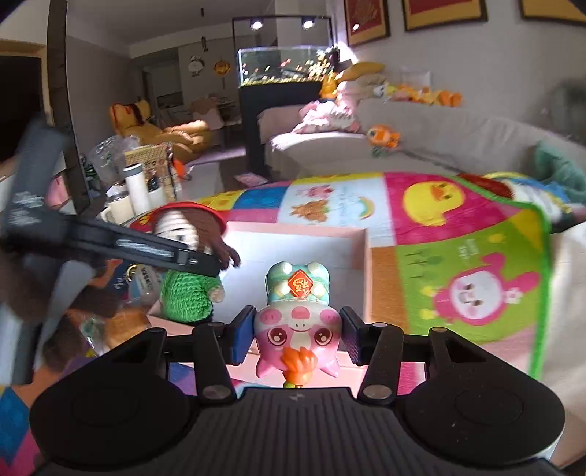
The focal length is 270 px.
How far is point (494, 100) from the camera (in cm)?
86.7
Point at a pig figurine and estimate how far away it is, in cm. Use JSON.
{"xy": [297, 331], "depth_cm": 11.5}
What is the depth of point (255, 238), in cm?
37.2
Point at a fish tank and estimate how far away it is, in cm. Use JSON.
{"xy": [263, 65], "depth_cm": 203.4}
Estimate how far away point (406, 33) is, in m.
1.252
